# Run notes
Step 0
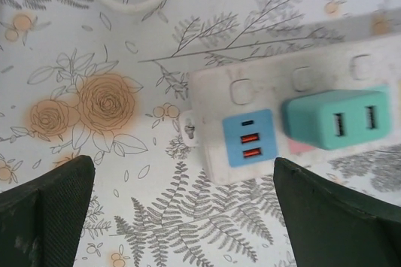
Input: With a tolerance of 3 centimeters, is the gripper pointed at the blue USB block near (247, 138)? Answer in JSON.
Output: {"answer": false}
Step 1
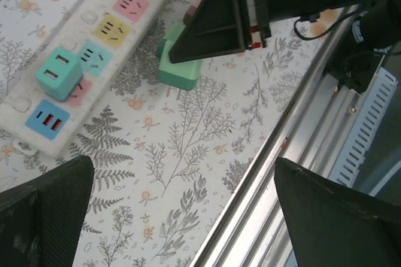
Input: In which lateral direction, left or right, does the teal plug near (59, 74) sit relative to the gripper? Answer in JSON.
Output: {"answer": "left"}
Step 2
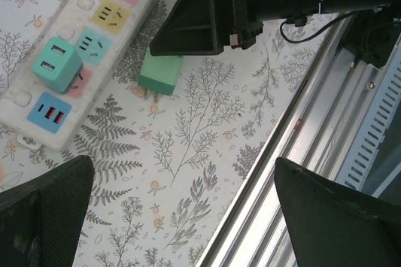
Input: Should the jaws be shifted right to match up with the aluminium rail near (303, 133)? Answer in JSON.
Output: {"answer": true}
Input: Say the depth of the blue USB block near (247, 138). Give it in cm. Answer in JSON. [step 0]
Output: {"answer_cm": 19.6}
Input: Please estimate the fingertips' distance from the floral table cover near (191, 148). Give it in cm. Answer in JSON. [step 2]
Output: {"answer_cm": 20.3}
